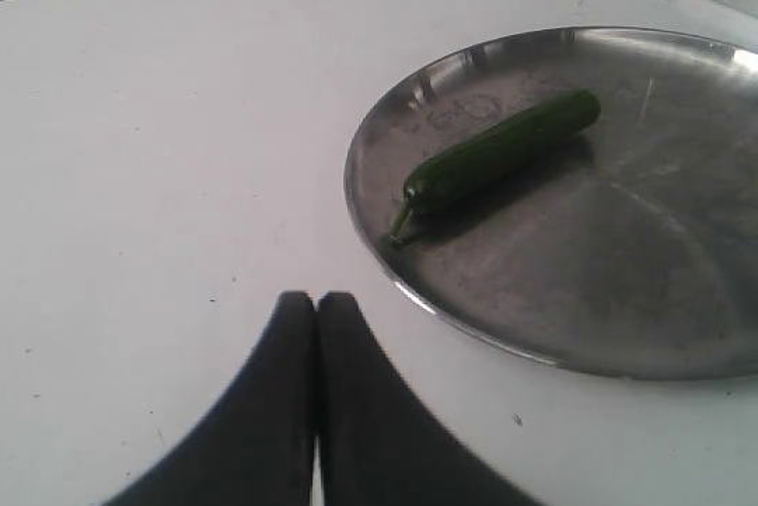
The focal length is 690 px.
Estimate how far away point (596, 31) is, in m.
0.403
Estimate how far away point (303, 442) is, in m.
0.075
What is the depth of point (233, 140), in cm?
38.8
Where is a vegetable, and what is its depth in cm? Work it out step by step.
Pixel: (467, 167)
Opposite edges: (473, 136), (499, 177)
Apparent size = sqrt((499 - 473)^2 + (177 - 136)^2) = 49 px
Real size: about 2.2 cm
Depth = focal length * real size / apparent size = 690 * 2.2 / 49 = 31.0 cm
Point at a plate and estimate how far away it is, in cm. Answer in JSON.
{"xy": [607, 260], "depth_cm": 27.7}
